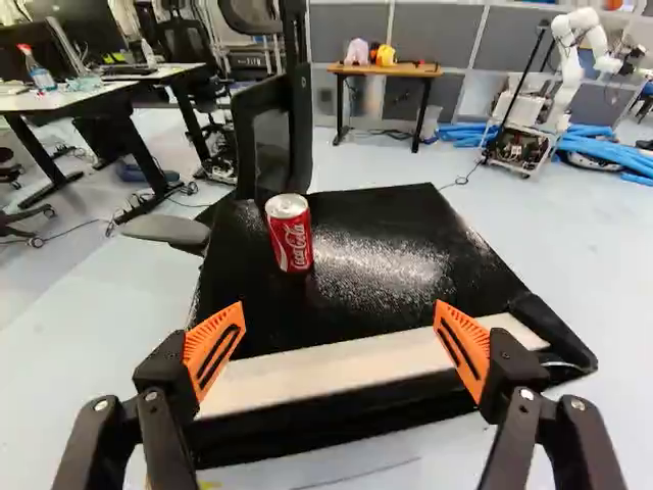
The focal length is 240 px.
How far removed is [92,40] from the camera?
1.401 meters

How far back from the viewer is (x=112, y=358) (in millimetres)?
1054

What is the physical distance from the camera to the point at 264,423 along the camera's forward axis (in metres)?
0.262

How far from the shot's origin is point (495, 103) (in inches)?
82.66

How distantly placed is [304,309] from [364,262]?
126 millimetres

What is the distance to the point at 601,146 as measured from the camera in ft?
7.382

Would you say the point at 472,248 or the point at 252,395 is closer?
the point at 252,395

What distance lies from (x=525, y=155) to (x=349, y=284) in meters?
2.608

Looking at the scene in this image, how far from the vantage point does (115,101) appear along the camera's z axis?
132.9cm

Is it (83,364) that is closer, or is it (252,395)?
(252,395)

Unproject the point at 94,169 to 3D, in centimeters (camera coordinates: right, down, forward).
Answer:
(-239.4, -86.1, 234.3)

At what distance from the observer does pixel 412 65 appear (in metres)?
2.331

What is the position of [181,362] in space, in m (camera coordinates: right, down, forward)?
(-0.075, 0.051, 0.116)

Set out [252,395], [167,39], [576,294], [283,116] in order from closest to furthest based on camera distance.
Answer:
[252,395] < [283,116] < [576,294] < [167,39]

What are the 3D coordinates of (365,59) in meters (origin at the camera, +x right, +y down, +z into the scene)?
(0.291, -1.900, 2.312)

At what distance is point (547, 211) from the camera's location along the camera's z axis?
1.855m

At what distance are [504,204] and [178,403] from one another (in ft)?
7.728

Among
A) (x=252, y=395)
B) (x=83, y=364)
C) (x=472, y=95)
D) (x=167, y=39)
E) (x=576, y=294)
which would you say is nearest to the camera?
(x=252, y=395)

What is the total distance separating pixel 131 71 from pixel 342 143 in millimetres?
1905

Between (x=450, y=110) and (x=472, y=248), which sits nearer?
(x=472, y=248)

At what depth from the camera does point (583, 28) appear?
1.513 m

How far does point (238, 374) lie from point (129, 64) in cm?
232.3

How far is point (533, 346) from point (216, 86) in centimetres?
303.8
